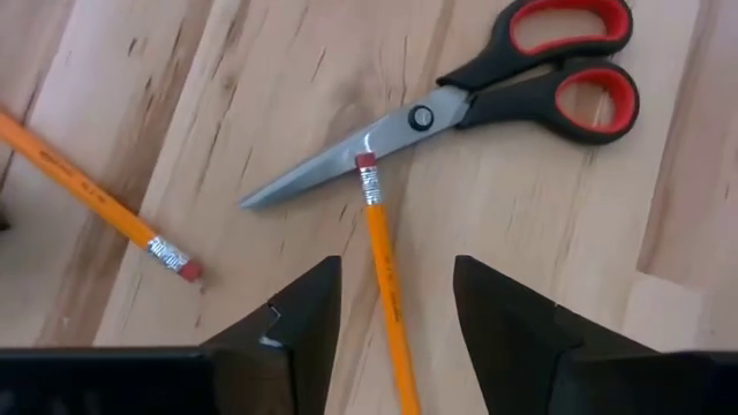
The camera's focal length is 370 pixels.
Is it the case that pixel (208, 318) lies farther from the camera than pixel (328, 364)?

Yes

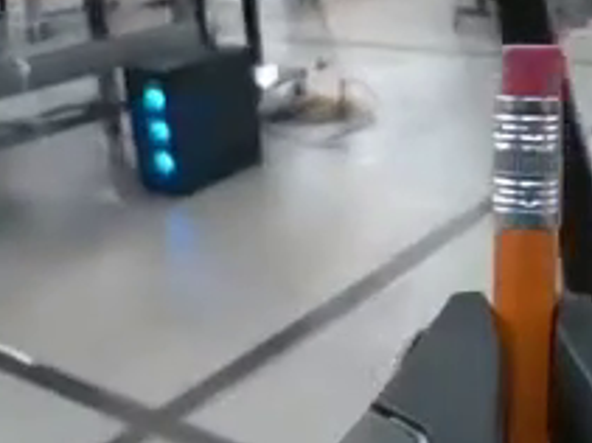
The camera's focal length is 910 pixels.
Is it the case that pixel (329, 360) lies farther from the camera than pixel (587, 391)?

Yes

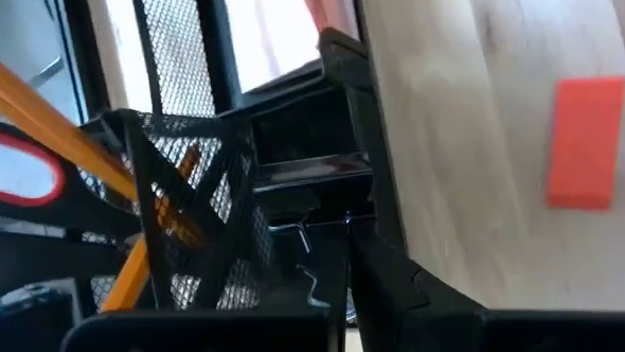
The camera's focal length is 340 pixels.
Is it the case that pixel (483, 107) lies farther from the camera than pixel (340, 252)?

Yes

